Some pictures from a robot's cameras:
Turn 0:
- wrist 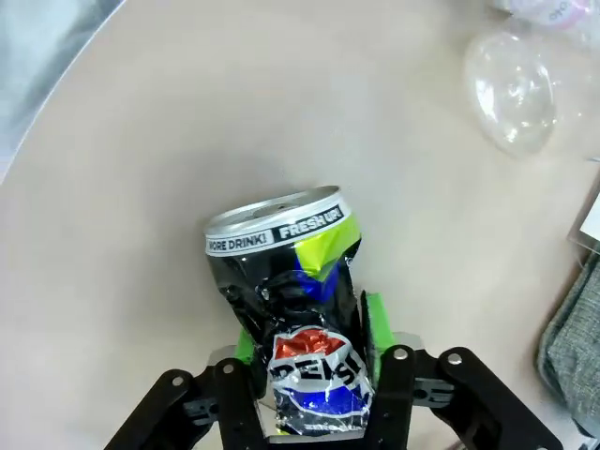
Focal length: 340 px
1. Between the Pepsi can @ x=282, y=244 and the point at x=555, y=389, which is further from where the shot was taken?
point at x=555, y=389
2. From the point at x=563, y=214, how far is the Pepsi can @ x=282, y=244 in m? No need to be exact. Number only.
0.20
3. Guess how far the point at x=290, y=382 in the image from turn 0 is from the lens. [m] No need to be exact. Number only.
0.11
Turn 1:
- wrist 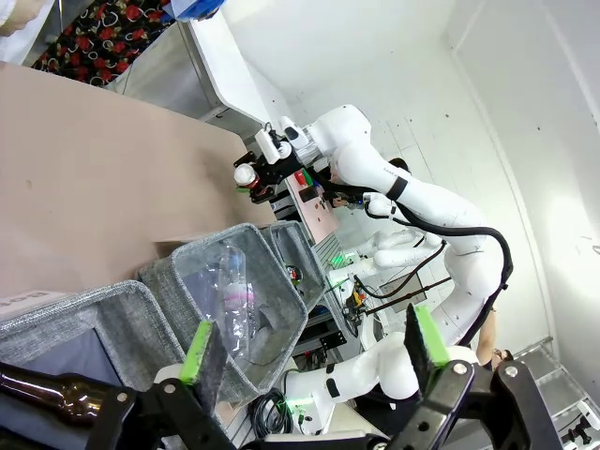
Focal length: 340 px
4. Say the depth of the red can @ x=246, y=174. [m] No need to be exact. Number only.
0.76
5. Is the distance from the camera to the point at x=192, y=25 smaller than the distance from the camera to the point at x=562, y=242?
yes
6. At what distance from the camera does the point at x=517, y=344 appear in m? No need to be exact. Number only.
3.14
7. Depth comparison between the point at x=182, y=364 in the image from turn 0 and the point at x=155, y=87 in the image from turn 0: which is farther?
point at x=182, y=364 in the image from turn 0
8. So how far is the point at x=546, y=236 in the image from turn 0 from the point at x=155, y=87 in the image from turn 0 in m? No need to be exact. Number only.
0.24
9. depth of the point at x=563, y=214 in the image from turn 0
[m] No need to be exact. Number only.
0.18
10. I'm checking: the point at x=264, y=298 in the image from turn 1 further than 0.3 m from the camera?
yes
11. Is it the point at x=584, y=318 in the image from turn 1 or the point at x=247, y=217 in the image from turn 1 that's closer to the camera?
point at x=247, y=217 in the image from turn 1
